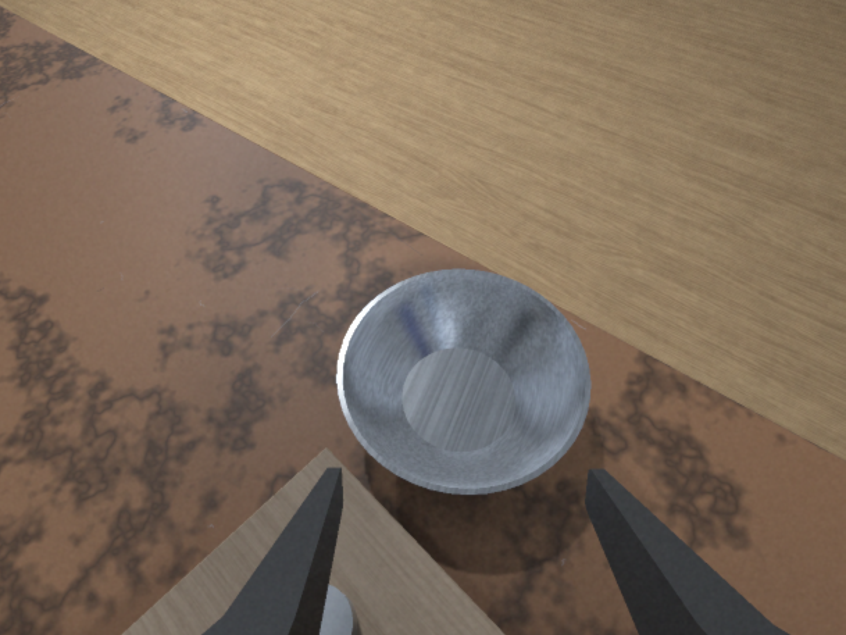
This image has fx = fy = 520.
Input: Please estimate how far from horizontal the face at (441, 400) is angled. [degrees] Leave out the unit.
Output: 0
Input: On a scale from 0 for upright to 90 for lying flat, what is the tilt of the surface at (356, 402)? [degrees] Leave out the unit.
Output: 33
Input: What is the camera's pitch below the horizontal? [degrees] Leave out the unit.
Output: 57
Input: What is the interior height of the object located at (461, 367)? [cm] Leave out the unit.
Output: 2
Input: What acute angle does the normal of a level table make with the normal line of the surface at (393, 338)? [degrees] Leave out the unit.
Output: 49
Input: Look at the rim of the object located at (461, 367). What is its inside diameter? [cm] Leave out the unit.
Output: 8
